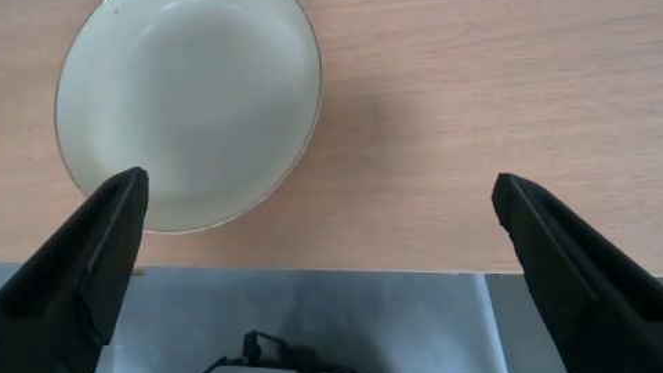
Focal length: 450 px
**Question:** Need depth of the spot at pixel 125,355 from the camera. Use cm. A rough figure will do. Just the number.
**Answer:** 101

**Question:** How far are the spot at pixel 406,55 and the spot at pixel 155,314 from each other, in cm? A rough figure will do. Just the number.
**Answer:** 98

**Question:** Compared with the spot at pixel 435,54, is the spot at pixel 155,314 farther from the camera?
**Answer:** yes

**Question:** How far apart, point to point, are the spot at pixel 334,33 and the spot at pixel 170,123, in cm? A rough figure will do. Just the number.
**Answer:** 9

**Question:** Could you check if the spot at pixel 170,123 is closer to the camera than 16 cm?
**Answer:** no

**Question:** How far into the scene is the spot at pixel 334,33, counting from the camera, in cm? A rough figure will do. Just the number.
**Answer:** 22

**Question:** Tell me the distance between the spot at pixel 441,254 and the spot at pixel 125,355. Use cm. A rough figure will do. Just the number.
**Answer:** 104

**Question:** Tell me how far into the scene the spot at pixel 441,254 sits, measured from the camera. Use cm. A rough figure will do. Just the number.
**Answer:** 19

